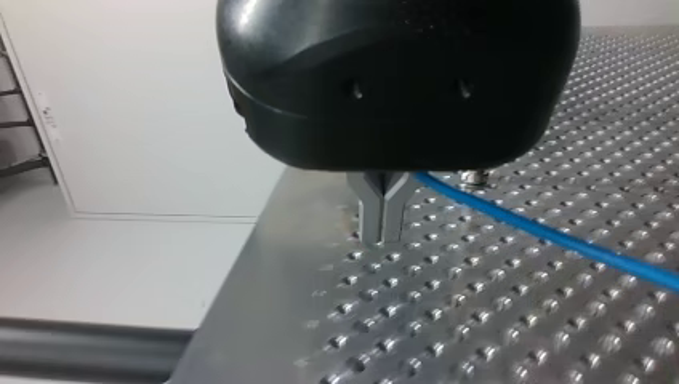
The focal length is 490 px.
How far does the camera sit from point column 125, row 16? [m] Digits only. 1.22
Point column 415, row 252 vs point column 216, row 162, which is nearer the lens? point column 415, row 252
ok so point column 132, row 296 and point column 657, row 263, which one is further away from the camera in this shot point column 132, row 296
How far does the camera sit from point column 186, row 116? [m] Digits only. 1.34
how far between point column 415, row 252 and point column 186, row 116
[m] Digits only. 1.22
i need the depth for point column 489, row 312
[m] Digits only. 0.21
What's the distance between point column 125, row 16 and point column 216, row 162? [m] Digits only. 0.43
